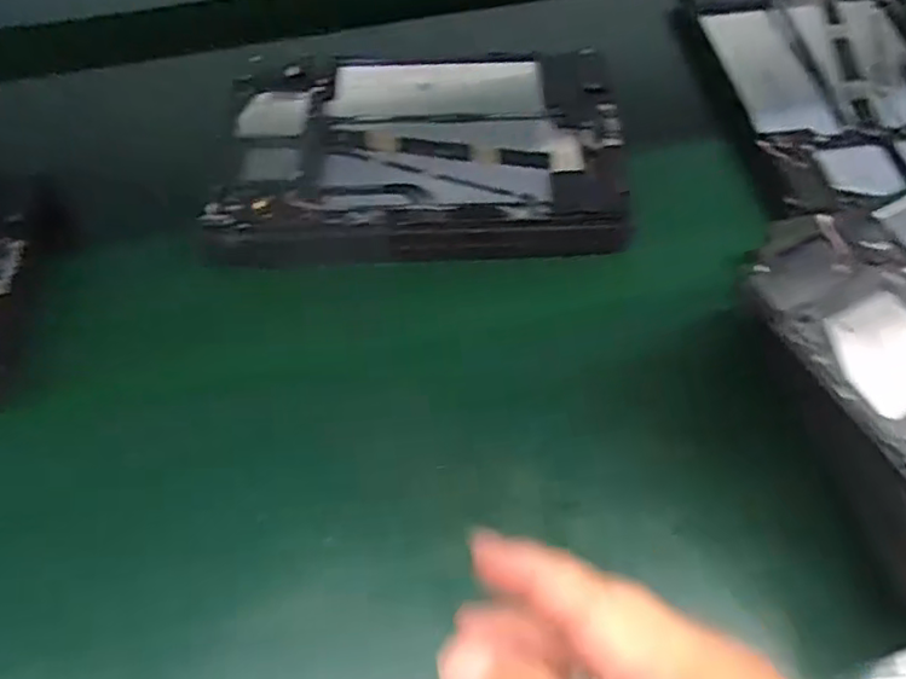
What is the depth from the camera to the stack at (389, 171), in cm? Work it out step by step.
Edges: (204, 206), (629, 196)
Actual size across the line of sight ≈ 26.0 cm
Apparent size = sqrt((629 - 204)^2 + (206 - 196)^2) = 425 px
Focal length ≈ 760 px
Distance from the camera = focal length * actual size / apparent size = 760 * 26.0 / 425 = 46.5 cm
